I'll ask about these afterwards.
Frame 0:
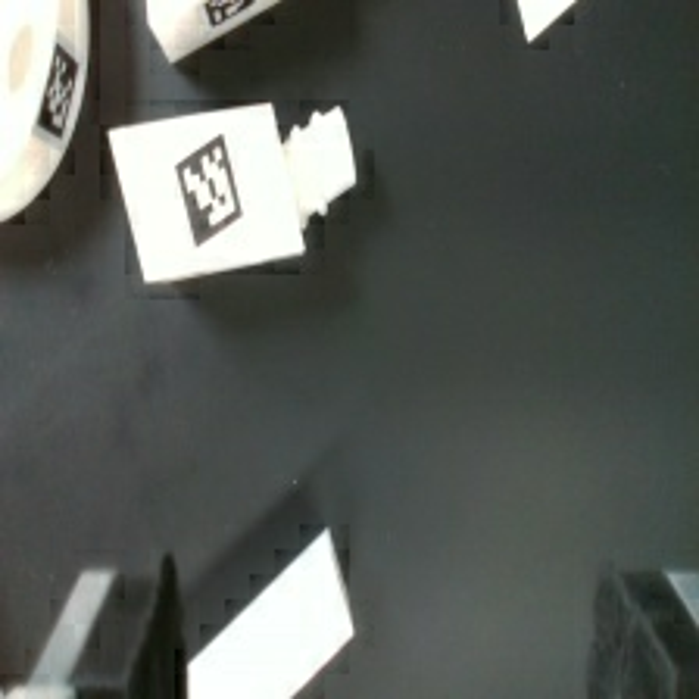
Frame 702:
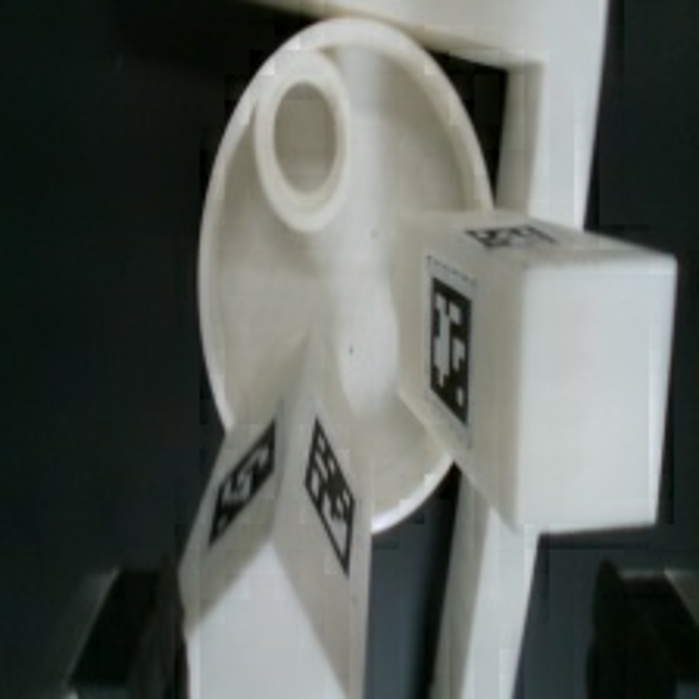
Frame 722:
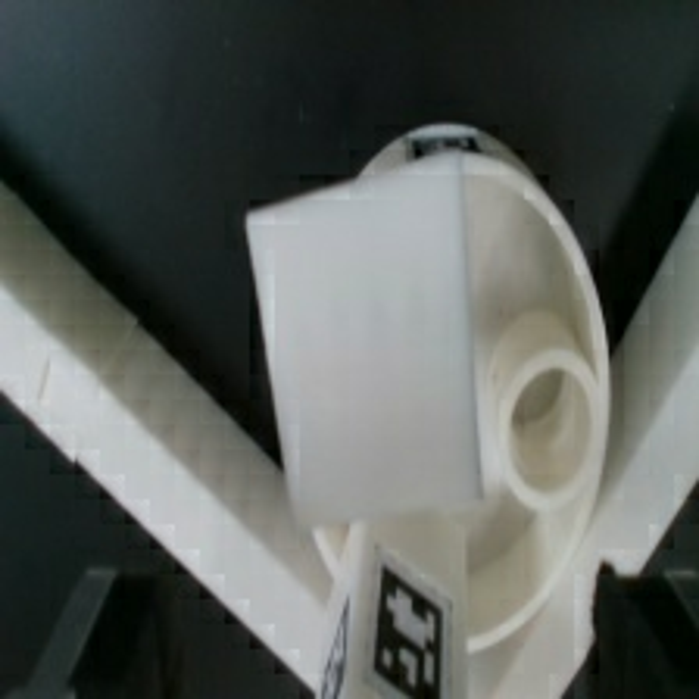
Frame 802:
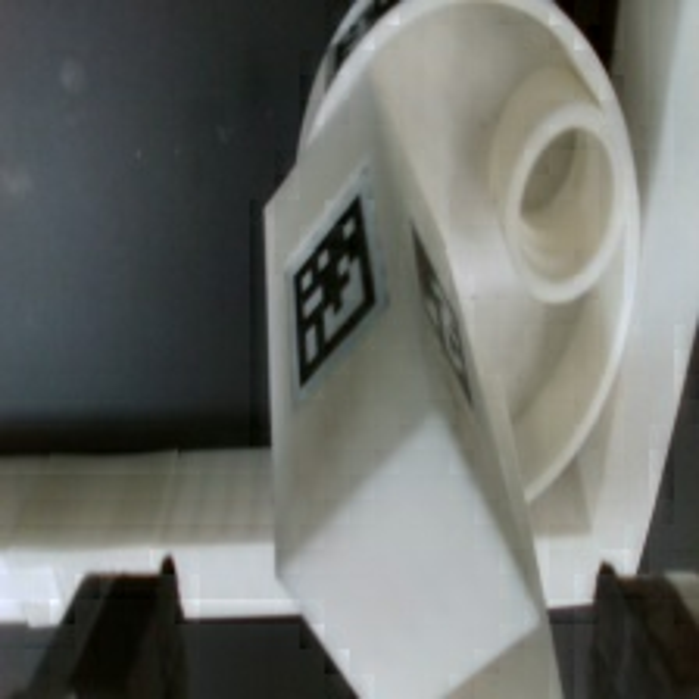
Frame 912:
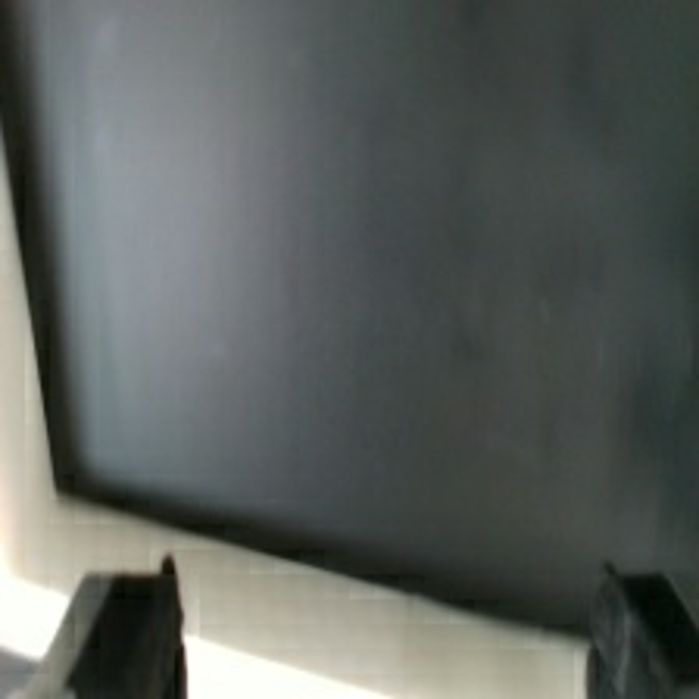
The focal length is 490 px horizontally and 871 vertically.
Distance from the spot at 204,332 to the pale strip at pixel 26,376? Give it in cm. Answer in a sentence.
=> That's roughly 7.4 centimetres.
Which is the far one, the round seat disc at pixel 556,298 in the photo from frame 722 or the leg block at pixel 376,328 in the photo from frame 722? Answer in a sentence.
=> The round seat disc is farther.
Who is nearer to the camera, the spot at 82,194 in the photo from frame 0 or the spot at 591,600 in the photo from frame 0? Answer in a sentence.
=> The closer one is the spot at 82,194 in the photo from frame 0.
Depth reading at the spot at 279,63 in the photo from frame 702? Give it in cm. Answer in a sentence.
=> The camera is 15.0 centimetres from the spot at 279,63 in the photo from frame 702.
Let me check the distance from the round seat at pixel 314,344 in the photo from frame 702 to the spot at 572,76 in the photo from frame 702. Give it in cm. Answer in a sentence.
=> They're about 9.8 centimetres apart.
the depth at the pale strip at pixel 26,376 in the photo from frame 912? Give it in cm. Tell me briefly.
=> 19.1 centimetres.
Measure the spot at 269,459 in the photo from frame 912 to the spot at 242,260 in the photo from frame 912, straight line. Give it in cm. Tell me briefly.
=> About 4.8 centimetres.
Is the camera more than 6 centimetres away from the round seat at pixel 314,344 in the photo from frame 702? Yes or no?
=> Yes
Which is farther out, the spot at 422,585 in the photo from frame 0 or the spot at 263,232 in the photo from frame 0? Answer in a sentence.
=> The more distant is the spot at 422,585 in the photo from frame 0.
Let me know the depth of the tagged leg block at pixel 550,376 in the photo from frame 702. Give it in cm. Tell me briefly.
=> Maybe 10.7 centimetres.
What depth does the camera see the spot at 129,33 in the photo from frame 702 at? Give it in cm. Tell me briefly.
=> About 17.3 centimetres.
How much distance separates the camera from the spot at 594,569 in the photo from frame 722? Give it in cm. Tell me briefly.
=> About 16.7 centimetres from the camera.
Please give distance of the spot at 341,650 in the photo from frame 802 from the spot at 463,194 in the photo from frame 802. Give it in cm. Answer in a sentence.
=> The distance is about 9.1 centimetres.
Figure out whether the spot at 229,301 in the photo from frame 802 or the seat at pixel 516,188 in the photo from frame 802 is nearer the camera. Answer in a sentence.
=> The seat at pixel 516,188 in the photo from frame 802 is nearer the lens.
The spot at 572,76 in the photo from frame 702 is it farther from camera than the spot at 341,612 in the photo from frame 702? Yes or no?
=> Yes
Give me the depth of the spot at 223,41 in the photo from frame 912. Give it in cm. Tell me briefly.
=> Looks like 15.0 centimetres.
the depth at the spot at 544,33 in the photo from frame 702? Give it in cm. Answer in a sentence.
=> The spot at 544,33 in the photo from frame 702 sits about 15.9 centimetres away.
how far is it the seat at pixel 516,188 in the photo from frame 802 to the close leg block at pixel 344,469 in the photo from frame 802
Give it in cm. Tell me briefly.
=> About 7.3 centimetres, straight-line.
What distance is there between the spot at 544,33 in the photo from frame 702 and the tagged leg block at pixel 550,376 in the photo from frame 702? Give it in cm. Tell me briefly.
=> Approximately 8.2 centimetres.
